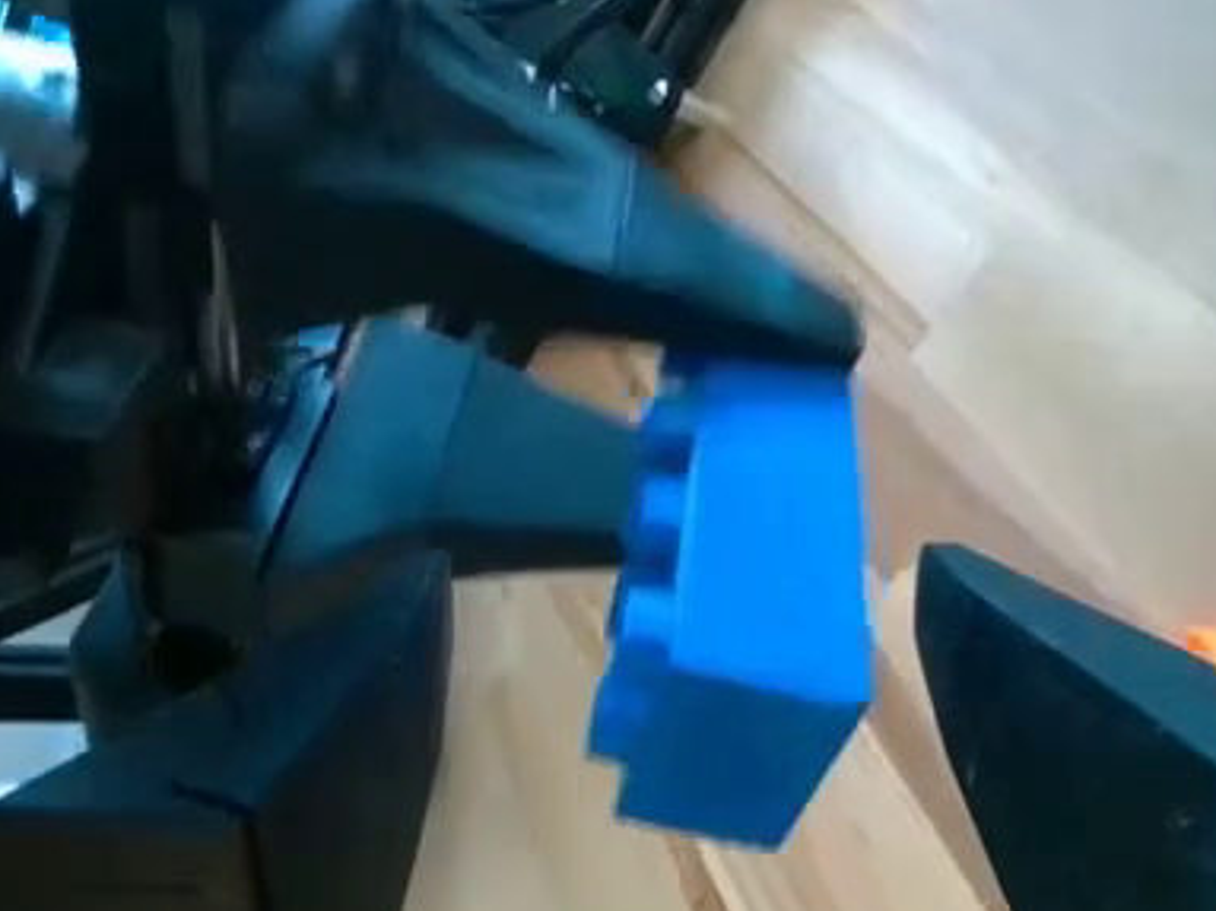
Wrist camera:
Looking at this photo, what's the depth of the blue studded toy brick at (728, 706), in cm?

9.9 cm

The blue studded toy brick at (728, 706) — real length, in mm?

55 mm

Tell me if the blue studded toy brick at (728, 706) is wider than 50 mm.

no

